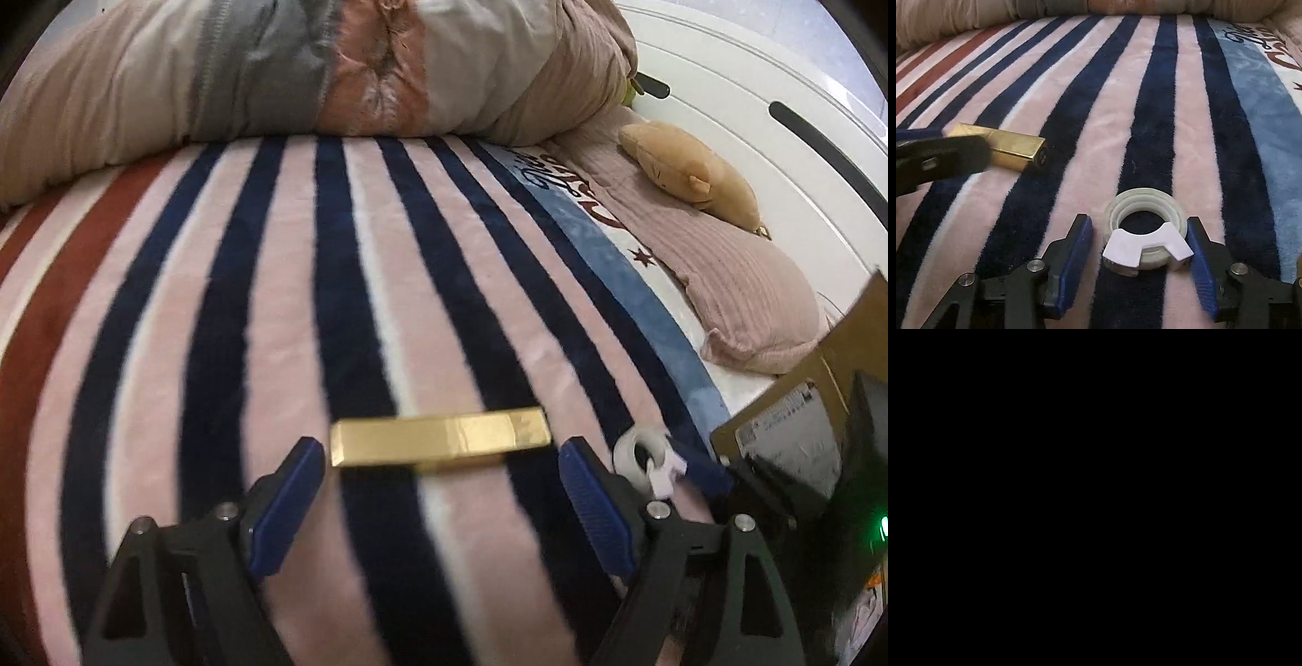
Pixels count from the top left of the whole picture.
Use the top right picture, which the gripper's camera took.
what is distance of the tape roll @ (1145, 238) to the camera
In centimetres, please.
9.9 centimetres

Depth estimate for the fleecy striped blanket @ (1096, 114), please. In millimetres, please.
184 millimetres

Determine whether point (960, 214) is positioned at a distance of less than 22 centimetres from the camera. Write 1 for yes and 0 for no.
1

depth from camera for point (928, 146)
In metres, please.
0.077 metres

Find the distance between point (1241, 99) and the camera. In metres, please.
0.186 metres

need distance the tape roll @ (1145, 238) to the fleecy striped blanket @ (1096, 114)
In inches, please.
4.5 inches

